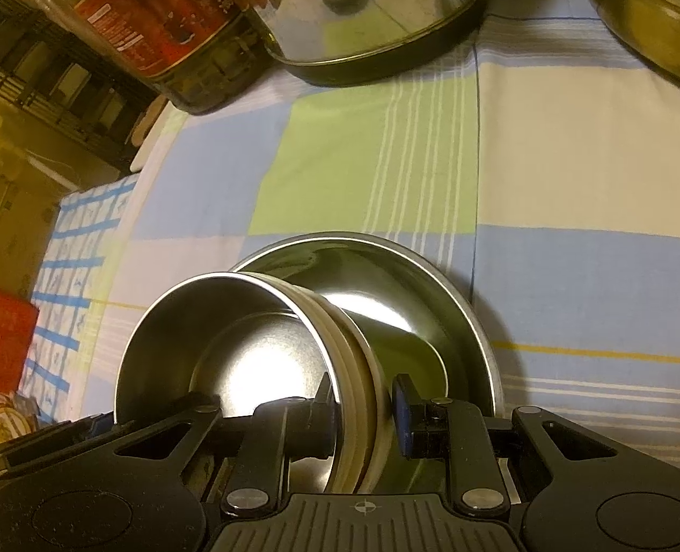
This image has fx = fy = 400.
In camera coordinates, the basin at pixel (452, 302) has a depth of 19.0 cm.
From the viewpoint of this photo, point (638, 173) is 19.1 cm away.
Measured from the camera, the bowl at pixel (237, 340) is 17.7 cm away.
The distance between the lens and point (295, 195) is 30.9 cm.
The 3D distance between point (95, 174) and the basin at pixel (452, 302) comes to 202.8 cm.
